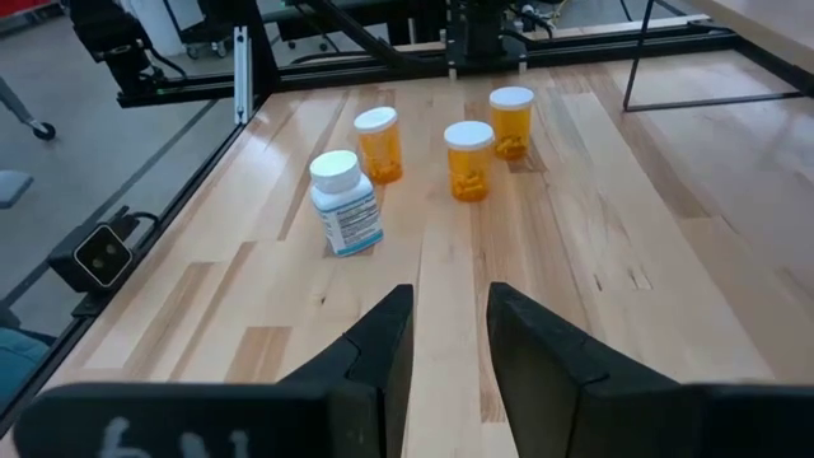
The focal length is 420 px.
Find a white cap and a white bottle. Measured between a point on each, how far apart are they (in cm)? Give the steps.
White cap: at (471, 134), depth ~ 37.4 cm
White bottle: at (344, 196), depth ~ 33.3 cm
Difference in the image plane ~ 12.3 cm
Depth difference = 37.4 - 33.3 = 4.1 cm
Distance = sqrt(difference in the image plane**2 + depth difference**2) = sqrt(12.3**2 + 4.1**2) = 13.0 cm
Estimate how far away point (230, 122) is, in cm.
64.9
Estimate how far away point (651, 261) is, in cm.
32.2
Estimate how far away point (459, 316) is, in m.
0.31
